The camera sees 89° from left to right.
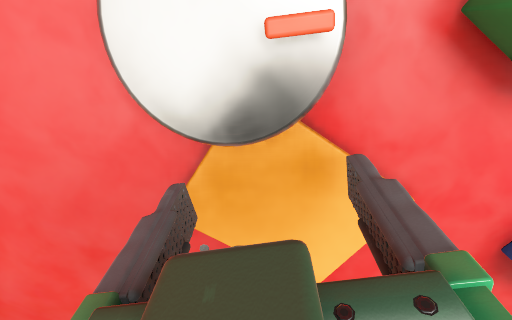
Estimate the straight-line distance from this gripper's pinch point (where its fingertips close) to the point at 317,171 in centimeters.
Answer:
4.7

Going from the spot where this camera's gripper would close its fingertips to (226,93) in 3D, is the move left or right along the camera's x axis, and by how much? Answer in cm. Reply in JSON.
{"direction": "left", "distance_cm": 2.1}

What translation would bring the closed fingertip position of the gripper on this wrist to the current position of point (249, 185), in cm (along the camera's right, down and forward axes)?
(-1.1, 0.1, 3.4)

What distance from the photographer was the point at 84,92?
0.171 m

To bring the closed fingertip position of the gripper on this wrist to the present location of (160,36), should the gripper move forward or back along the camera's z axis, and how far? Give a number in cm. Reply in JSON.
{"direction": "back", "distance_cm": 4.3}

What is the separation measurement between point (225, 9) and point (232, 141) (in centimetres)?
6.0

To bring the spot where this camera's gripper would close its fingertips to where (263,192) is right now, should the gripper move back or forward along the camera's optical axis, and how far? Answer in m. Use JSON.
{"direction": "forward", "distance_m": 0.037}

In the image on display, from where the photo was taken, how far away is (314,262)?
0.225m

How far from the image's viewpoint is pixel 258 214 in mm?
203

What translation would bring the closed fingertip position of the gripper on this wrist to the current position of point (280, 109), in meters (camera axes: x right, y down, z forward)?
(0.006, -0.042, -0.029)

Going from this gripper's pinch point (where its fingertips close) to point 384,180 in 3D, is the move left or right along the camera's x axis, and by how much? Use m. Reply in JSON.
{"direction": "right", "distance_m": 0.051}

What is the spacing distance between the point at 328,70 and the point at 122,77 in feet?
0.316

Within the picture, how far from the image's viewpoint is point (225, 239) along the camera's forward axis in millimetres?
216

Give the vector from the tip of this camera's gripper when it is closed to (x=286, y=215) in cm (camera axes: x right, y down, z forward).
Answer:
(1.7, 2.6, 4.6)

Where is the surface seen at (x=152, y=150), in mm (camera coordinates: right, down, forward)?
(-75, -7, 189)

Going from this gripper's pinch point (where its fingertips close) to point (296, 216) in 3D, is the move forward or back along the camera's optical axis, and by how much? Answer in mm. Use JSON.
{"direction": "forward", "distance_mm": 46}

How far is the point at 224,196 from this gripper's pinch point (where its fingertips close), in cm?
5.1

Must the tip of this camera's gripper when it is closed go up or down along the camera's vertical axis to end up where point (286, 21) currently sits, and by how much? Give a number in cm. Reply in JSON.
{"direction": "up", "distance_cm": 7.2}

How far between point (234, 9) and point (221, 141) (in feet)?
0.199

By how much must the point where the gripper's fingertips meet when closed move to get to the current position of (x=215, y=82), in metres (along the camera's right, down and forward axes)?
(-0.026, -0.054, -0.035)
